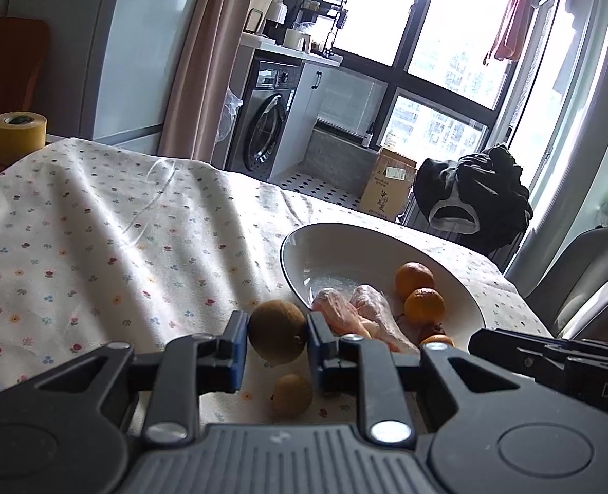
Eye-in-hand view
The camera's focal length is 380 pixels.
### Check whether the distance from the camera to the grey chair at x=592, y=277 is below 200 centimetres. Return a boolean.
true

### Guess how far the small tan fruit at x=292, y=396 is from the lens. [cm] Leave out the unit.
23

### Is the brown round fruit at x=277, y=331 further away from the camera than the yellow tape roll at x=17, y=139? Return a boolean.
false

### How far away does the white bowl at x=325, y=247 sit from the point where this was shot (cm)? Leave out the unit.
39

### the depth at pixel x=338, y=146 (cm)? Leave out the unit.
280

